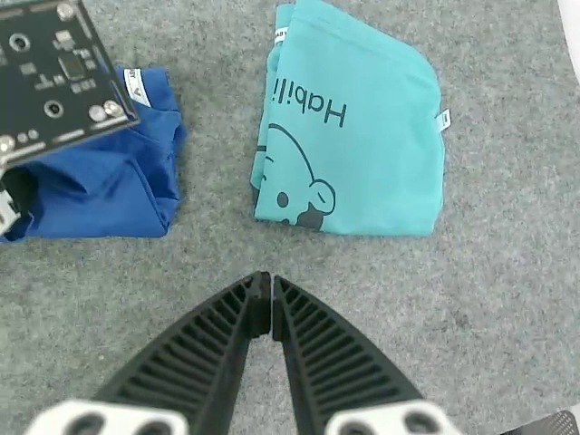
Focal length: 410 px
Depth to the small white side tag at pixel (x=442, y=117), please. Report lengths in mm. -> Maybe 337 mm.
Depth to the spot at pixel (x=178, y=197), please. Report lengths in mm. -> Maybe 281 mm.
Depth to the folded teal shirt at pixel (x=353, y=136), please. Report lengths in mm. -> Maybe 325 mm.
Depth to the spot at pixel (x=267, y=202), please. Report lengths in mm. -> Maybe 293 mm.
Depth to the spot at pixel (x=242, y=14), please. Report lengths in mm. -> Maybe 327 mm.
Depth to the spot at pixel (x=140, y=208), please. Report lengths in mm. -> Maybe 244 mm.
